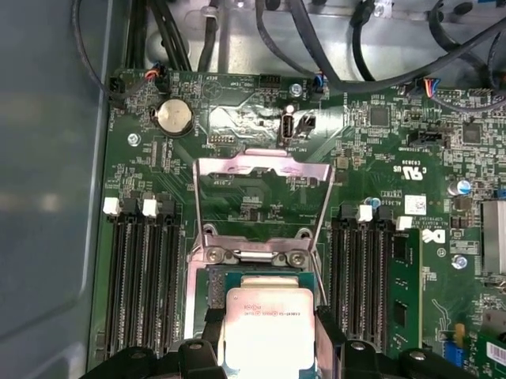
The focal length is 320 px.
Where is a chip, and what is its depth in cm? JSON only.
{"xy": [471, 130], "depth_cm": 19.2}
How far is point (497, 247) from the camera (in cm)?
17.6
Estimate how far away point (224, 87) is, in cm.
18.9
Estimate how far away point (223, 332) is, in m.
0.137
